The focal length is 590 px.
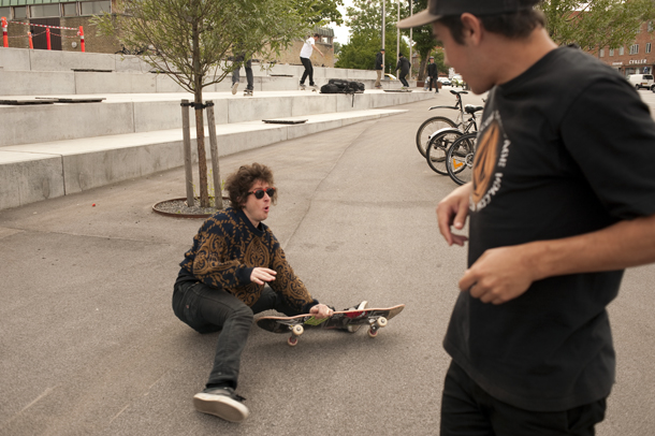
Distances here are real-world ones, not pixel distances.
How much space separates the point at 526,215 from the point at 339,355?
2621 millimetres

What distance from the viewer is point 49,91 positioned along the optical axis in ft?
46.0

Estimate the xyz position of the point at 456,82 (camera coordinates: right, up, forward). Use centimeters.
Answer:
(1654, 1737, 7500)

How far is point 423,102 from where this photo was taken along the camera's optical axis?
35.2 meters

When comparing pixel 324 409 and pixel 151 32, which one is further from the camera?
pixel 151 32

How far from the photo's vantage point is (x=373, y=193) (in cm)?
880

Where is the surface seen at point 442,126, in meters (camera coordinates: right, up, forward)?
(2.13, 1.69, 10.83)

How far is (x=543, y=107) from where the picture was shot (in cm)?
127

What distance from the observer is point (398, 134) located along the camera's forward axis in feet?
52.6

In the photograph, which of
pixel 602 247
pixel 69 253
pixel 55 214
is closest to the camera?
pixel 602 247

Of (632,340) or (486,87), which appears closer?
(486,87)

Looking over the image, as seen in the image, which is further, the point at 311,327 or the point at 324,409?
the point at 311,327

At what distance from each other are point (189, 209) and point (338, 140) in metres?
8.12

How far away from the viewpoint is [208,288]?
12.1ft

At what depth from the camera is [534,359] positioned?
1.43 meters

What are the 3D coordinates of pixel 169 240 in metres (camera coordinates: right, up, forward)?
(-1.68, -0.23, 6.21)

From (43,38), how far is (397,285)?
4552cm

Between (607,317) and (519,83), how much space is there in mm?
642

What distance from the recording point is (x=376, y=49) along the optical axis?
7481cm

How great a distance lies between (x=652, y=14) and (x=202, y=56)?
15726 mm

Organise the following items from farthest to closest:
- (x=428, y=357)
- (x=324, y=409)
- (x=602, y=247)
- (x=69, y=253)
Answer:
1. (x=69, y=253)
2. (x=428, y=357)
3. (x=324, y=409)
4. (x=602, y=247)

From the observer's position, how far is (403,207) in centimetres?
795

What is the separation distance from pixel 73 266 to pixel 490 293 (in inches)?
188
